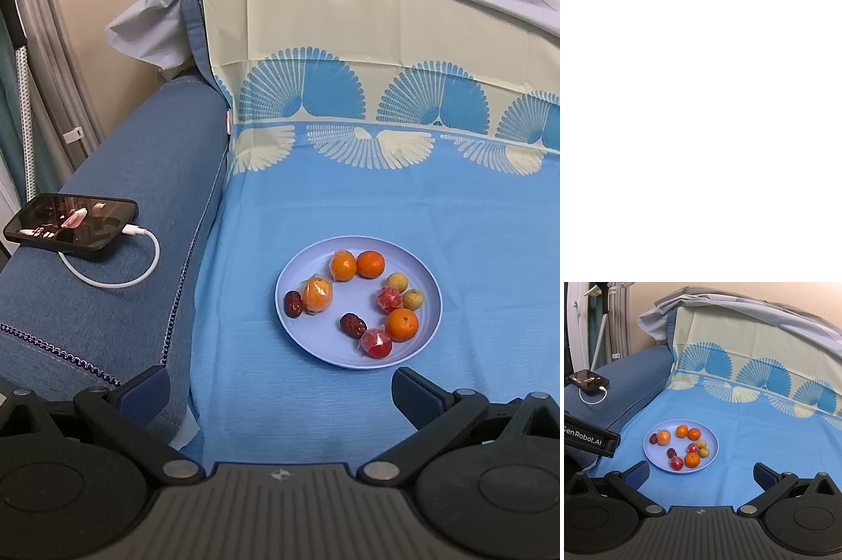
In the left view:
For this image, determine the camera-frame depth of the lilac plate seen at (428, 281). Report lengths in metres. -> 0.400
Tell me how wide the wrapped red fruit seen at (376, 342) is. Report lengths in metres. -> 0.031
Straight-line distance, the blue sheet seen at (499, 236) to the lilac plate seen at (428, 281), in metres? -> 0.192
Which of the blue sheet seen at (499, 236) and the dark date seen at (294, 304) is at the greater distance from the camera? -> blue sheet
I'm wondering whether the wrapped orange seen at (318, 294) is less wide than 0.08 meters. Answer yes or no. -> yes
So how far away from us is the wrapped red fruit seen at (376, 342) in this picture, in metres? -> 0.347
